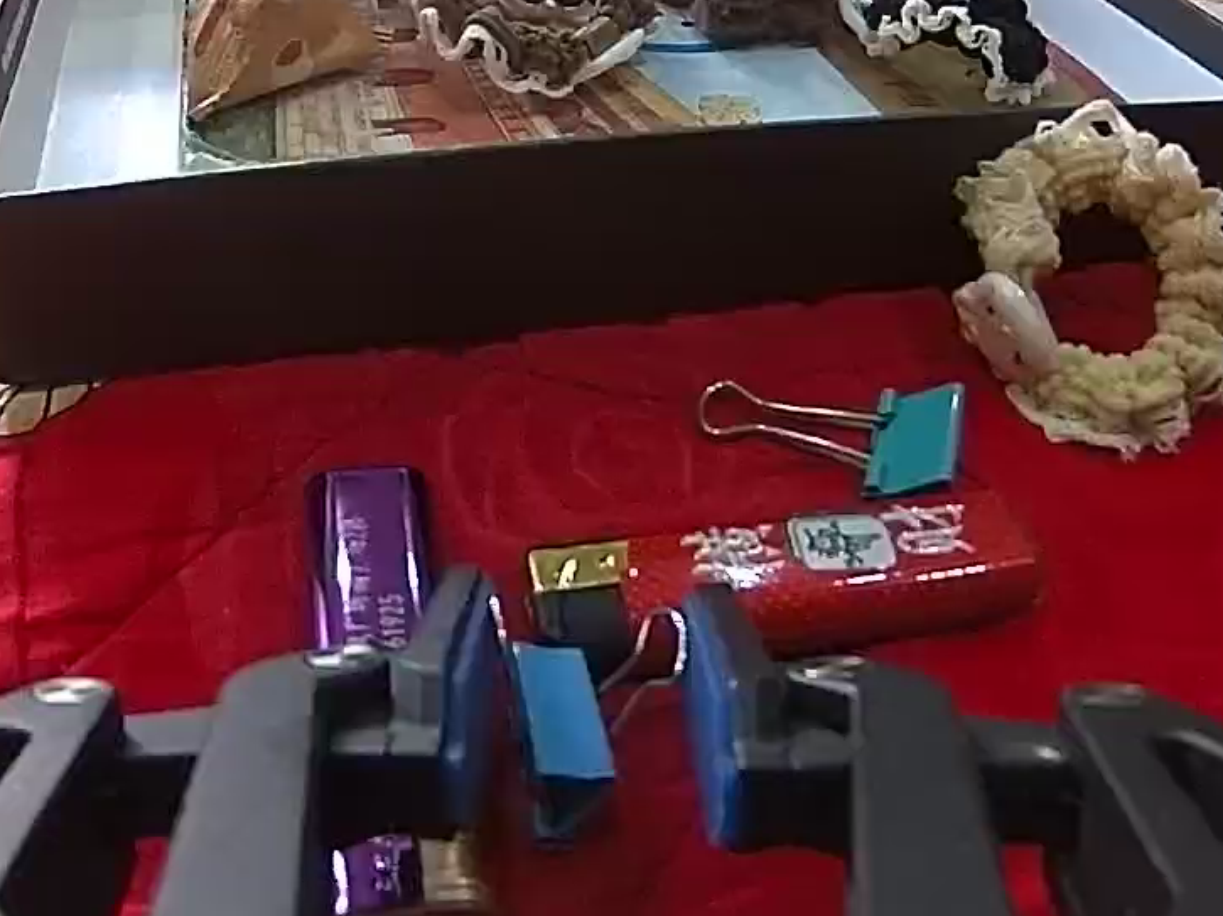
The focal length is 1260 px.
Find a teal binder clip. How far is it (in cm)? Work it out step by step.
Location: (915, 437)
Opposite edges: (710, 438), (960, 441)
Size in the image = √((960 - 710)² + (441 - 438)²) = 250 px
True size ≈ 4.6 cm
Distance from the camera = focal length · true size / size in the image = 1260 · 4.6 / 250 = 23.2 cm
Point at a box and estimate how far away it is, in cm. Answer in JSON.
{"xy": [108, 240], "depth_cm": 21.1}
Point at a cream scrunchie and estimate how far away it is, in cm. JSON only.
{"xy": [1120, 398], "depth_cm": 23.0}
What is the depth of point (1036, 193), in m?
0.247
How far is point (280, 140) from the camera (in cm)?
29.7
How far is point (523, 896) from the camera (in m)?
0.151
